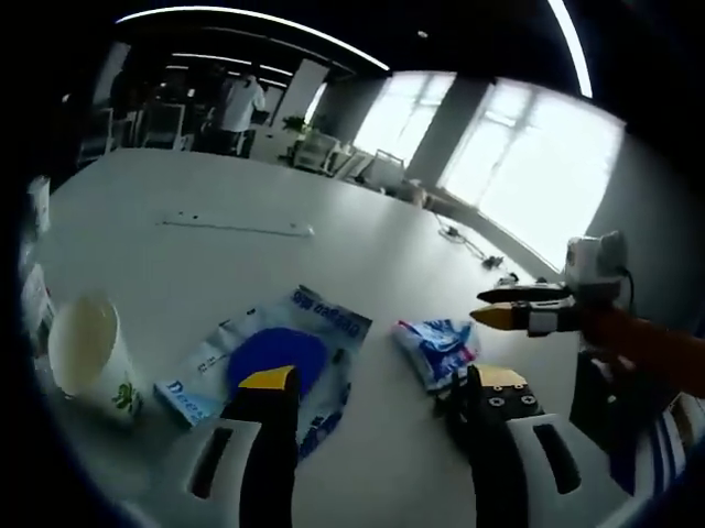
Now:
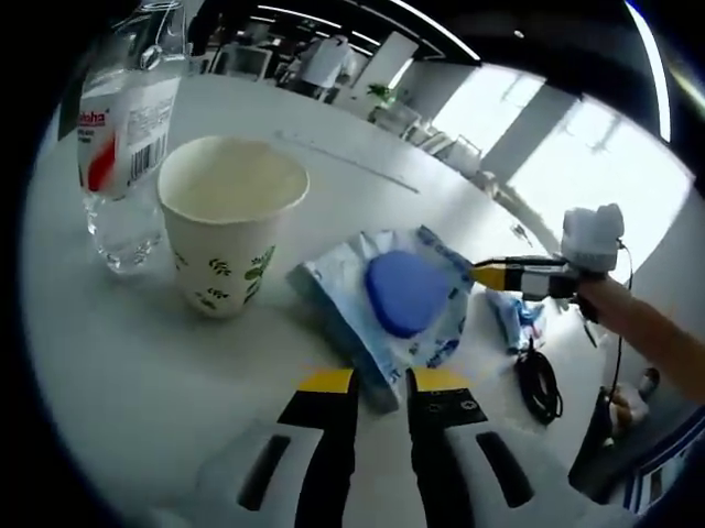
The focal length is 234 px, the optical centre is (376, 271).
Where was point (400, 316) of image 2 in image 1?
hidden
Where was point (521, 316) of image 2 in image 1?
[432, 350]
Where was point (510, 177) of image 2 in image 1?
[438, 179]
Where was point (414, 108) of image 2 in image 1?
[333, 132]
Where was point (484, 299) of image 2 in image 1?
[391, 345]
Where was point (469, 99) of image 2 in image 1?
[385, 111]
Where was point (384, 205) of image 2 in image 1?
[265, 271]
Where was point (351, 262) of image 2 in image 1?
[211, 360]
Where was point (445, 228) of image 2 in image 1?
[342, 271]
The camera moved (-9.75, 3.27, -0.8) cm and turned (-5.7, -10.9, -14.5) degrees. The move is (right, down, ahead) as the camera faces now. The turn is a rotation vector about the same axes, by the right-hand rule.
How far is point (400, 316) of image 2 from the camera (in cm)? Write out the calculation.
Match in image 1: hidden, so can't triangulate
Depth: about 17.3 cm
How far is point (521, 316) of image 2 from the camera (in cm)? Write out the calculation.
Match in image 1: (432, 350)
Lens distortion: too large to triangulate
Depth: about 27.2 cm
